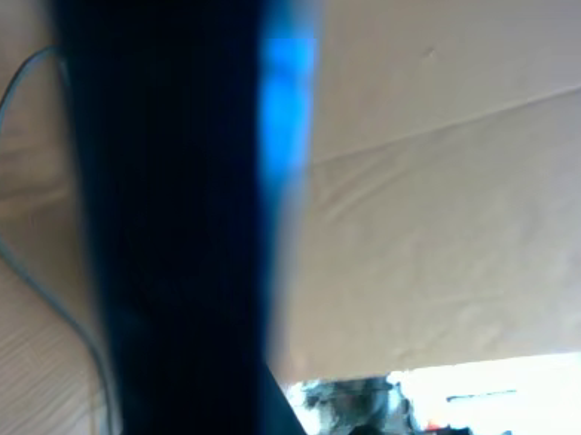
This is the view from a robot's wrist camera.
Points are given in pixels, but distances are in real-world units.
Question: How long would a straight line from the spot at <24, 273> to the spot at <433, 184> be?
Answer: In the real scene, the spot at <24, 273> and the spot at <433, 184> are separated by 65.3 centimetres, point to point.

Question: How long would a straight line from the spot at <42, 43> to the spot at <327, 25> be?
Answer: In the real scene, the spot at <42, 43> and the spot at <327, 25> are separated by 48.7 centimetres, point to point.

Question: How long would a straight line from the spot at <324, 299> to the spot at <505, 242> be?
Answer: In the real scene, the spot at <324, 299> and the spot at <505, 242> are separated by 31.8 centimetres, point to point.

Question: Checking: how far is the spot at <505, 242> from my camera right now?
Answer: The camera is separated from the spot at <505, 242> by 82.5 centimetres.

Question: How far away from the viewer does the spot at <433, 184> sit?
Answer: Along the camera's viewing axis, the spot at <433, 184> is 82.5 centimetres out.

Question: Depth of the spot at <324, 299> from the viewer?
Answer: Along the camera's viewing axis, the spot at <324, 299> is 92.7 centimetres out.

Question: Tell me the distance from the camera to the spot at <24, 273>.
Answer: The estimated depth of the spot at <24, 273> from the camera is 34.4 centimetres.

